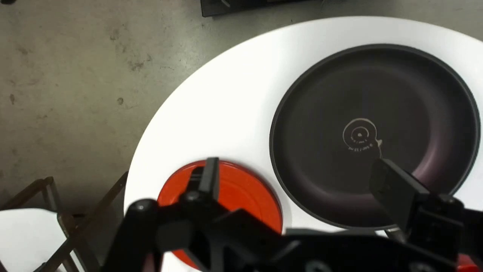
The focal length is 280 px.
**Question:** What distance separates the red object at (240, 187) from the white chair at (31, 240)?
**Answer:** 1127 mm

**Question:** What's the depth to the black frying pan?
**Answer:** 479 mm

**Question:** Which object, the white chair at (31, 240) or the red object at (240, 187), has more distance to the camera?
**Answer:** The white chair

